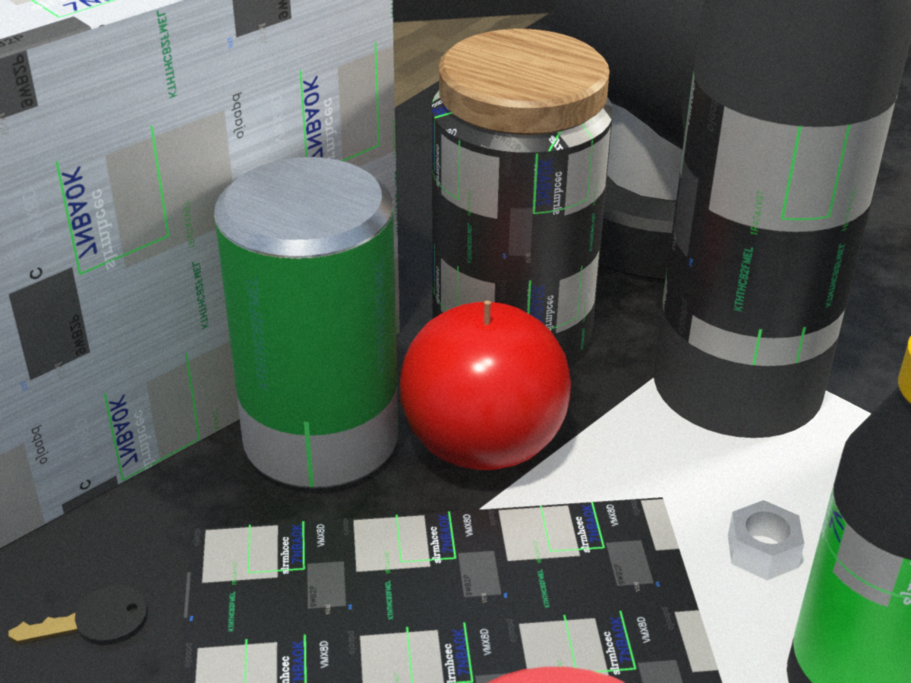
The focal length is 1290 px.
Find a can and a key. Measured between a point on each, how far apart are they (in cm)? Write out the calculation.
Can: at (311, 318), depth ~ 47.2 cm
Key: at (93, 618), depth ~ 47.3 cm
Offset across the image ~ 13.6 cm
Depth offset = 47.3 - 47.2 = 0.1 cm
Total distance = sqrt(offset across the image**2 + depth offset**2) = sqrt(13.6**2 + 0.1**2) = 13.6 cm
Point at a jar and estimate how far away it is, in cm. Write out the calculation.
Location: (521, 177)
Opposite edges: (432, 183), (604, 199)
Apparent size = sqrt((604 - 432)**2 + (199 - 183)**2) = 173 px
True size ~ 7.3 cm
Distance = focal length * true size / apparent size = 1290 * 7.3 / 173 = 54.4 cm
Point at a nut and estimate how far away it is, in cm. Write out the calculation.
Location: (770, 527)
Opposite edges: (729, 530), (802, 549)
Apparent size = sqrt((802 - 729)**2 + (549 - 530)**2) = 75 px
True size ~ 2.8 cm
Distance = focal length * true size / apparent size = 1290 * 2.8 / 75 = 48.2 cm
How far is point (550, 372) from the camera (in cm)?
50.7
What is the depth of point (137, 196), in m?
0.469
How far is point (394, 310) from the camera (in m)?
0.506
